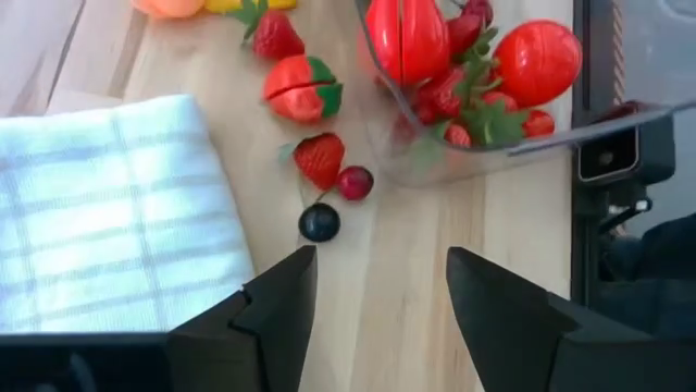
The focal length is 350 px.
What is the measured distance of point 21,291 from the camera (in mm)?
181

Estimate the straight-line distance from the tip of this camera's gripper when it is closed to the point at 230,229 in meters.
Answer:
0.12

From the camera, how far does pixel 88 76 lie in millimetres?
234

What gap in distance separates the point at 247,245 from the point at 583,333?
0.18 m

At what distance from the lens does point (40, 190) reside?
7.40 inches

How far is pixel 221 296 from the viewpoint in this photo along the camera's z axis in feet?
0.64

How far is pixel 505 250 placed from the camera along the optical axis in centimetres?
23.9

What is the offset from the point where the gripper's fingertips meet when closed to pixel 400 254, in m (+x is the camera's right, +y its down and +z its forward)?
(0.023, 0.017, 0.123)

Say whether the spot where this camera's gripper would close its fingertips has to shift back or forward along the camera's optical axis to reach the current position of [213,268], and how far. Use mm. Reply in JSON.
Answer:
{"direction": "forward", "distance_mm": 85}

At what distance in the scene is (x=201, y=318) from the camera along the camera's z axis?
0.206 ft

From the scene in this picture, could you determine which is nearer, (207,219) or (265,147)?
(207,219)

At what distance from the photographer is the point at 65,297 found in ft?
0.60

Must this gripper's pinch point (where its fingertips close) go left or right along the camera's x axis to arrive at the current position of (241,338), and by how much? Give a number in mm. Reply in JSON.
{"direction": "left", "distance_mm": 27}

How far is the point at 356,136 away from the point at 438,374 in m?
0.16

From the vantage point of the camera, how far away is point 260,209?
22.9 cm

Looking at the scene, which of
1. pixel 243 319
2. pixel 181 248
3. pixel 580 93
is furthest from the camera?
pixel 580 93

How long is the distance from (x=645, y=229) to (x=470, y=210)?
11.9 cm

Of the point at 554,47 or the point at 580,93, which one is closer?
the point at 554,47

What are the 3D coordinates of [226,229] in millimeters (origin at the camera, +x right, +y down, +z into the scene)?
(-70, 17, 199)

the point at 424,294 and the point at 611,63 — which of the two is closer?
the point at 424,294

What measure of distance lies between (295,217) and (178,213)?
69 mm

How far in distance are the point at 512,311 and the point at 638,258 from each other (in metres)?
0.24

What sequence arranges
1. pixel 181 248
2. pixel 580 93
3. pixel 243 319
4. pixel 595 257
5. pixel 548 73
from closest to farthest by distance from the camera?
pixel 243 319, pixel 181 248, pixel 548 73, pixel 595 257, pixel 580 93

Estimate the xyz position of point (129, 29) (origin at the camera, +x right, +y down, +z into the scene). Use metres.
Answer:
(-0.155, -0.119, 0.244)

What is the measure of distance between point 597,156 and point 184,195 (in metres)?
0.26

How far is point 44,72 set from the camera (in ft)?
0.76

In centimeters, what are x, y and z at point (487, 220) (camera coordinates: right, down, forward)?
(9.4, 1.4, 24.2)
